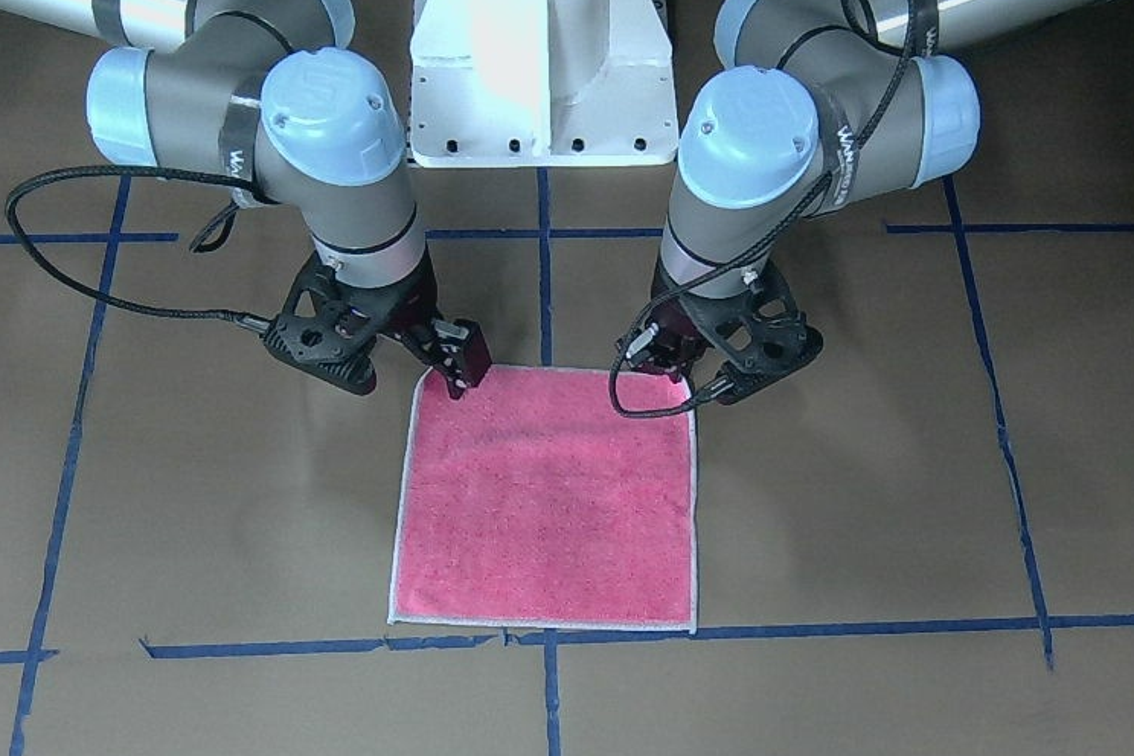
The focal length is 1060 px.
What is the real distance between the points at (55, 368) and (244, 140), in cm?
39.9
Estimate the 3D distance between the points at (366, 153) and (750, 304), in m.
0.269
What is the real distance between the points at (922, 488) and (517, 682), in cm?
38.1
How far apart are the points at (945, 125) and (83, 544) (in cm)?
71.2
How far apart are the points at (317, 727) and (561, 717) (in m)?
0.183
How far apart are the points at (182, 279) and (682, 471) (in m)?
0.488
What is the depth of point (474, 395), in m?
0.912
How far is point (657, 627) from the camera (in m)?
0.840
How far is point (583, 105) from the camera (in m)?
1.030
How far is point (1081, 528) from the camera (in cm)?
89.1
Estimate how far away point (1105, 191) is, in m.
1.049
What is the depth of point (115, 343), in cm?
92.3
